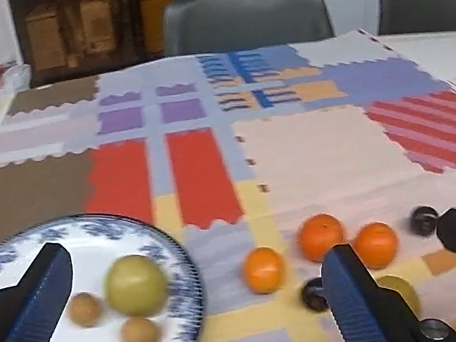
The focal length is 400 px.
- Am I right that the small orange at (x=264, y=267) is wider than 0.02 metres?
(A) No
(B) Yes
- (B) Yes
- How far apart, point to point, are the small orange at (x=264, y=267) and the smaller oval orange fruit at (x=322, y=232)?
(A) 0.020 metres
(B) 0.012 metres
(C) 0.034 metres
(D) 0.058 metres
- (D) 0.058 metres
